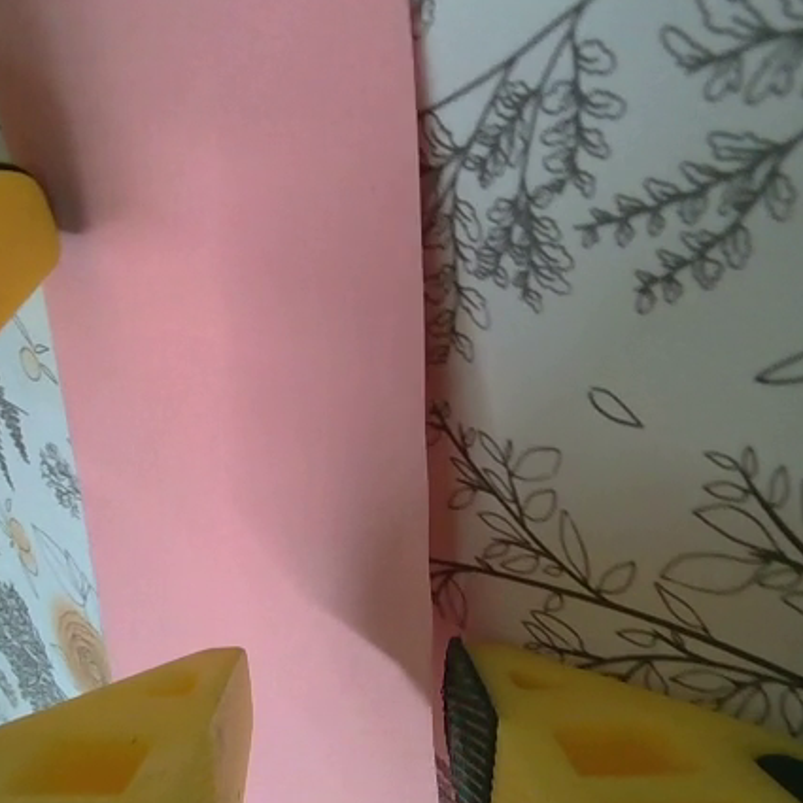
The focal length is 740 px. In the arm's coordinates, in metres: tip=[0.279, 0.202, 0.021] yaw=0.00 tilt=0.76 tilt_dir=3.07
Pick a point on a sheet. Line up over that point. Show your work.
Sheet: at (246, 324)
Where the gripper would land: (411, 630)
Offset right in the picture ≈ -0.030 m
Offset up in the picture ≈ 0.038 m
Picture right, in the arm's axes = (cos(yaw), sin(yaw)) = (cos(0.00), sin(0.00)) = (1.000, 0.000)
Picture up, in the arm's axes = (-sin(yaw), cos(yaw)) = (0.000, 1.000)
Move = offset right × picture right + offset up × picture up = -0.030 × (1.000, 0.000) + 0.038 × (0.000, 1.000) = (-0.030, 0.038) m
Target = tip + move = (0.279, 0.202) + (-0.030, 0.038) = (0.249, 0.240) m
Length of the move = √((-0.030)² + 0.038²) = 0.048 m
Lined up already (within 0.02 m)? 0.048 ≥ 0.02, so no
